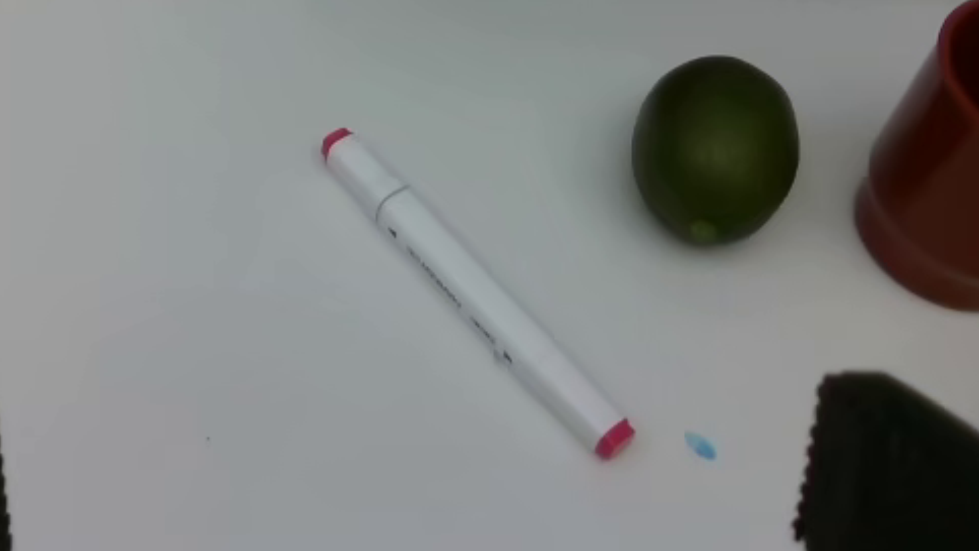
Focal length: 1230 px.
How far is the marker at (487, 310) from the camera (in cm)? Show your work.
Physical span ≈ 15.8 cm
Opposite edges: (326, 138), (619, 451)
Span in the image = √((619 - 326)² + (451 - 138)²) = 429 px
Distance from the camera = focal length · physical span / span in the image = 1230 · 15.8 / 429 = 45.3 cm
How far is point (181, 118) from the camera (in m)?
0.49
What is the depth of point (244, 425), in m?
0.41
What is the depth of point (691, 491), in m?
0.42
